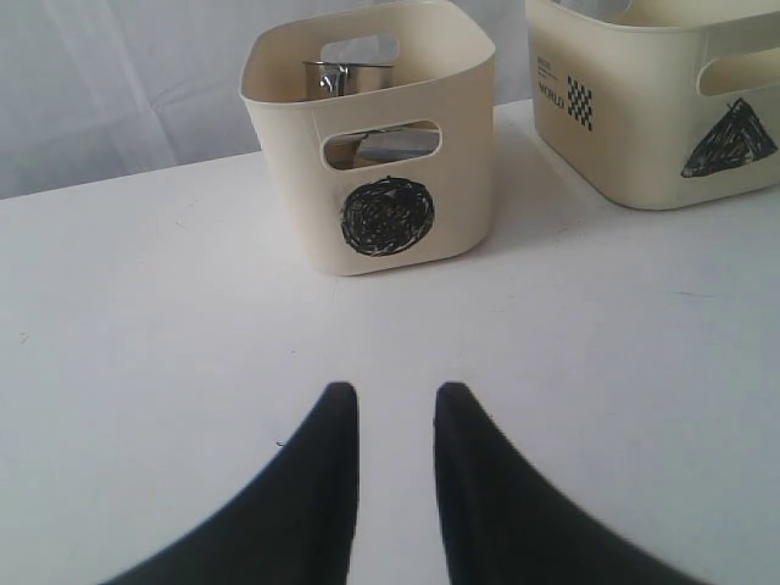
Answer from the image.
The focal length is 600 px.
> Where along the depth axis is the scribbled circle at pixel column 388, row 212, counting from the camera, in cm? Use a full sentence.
Relative to the camera, the scribbled circle at pixel column 388, row 212 sits at a depth of 45.6 cm.
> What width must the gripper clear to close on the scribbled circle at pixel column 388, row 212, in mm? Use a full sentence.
The width across the scribbled circle at pixel column 388, row 212 works out to 73 mm.
